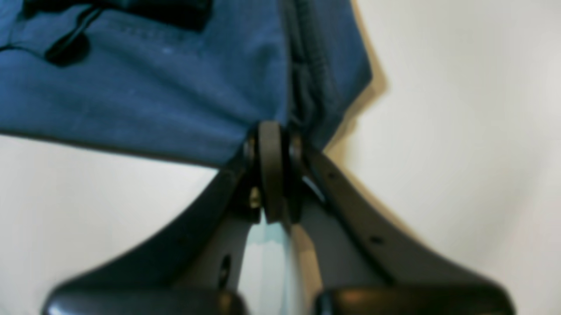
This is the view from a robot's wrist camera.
1. please estimate depth for the point at <26, 167>
Report lengths in centimeters. A rough figure will do.
17
2. Estimate the distance that separates the point at <530, 71> and the point at <472, 79>. Report lengths in centimeters. A rough figure will do.
3
3. How far into the scene is the point at <472, 79>, counting from the camera (centimeters)? A rough figure will do.
13
4. Depth to the point at <204, 148>, please. Report lengths in centimeters. A rough figure will do.
14
5. Is the point at <471, 233> less than 30 cm out from the lens? (Y/N)
Y.
6. How far from the point at <204, 148> is the point at <166, 104> (centimeters)? A rough figure will do.
4
7. For the log: distance between the point at <552, 241> and the point at <471, 233> (centimeters)? A rough figure will do.
4
